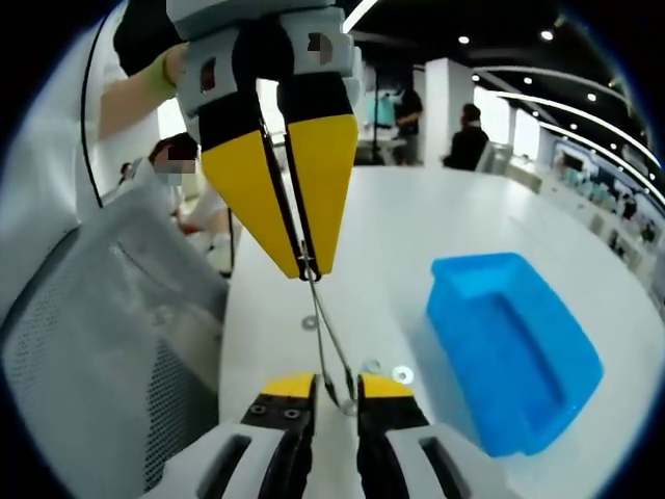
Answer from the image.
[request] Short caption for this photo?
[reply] Robot grippers working over a white table
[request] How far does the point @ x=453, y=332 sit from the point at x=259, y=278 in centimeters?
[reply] 20.8 cm.
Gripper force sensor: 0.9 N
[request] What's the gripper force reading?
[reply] The gripper force sensor reads 0.9 N.
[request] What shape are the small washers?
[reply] They are flat rings with a hole in the middle.
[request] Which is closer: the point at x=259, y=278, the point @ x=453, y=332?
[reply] The point @ x=453, y=332.
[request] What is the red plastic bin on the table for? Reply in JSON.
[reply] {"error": "The plastic bin on the table is blue, not red, and its purpose isn't shown."}
